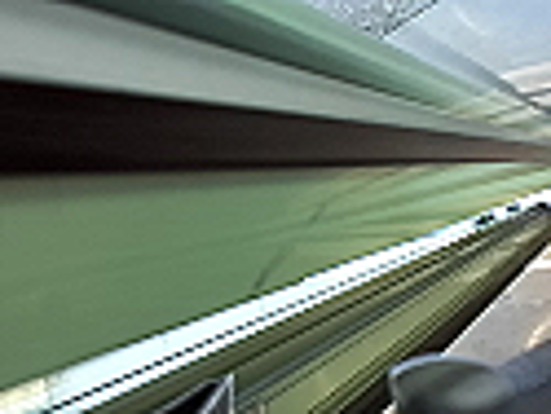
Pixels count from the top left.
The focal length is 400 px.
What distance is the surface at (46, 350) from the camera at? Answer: I'd estimate 169mm.
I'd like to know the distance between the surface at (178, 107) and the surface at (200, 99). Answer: ~10mm
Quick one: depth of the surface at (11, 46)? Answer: It's about 122mm away.
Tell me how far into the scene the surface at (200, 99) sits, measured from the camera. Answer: It's 160mm away.
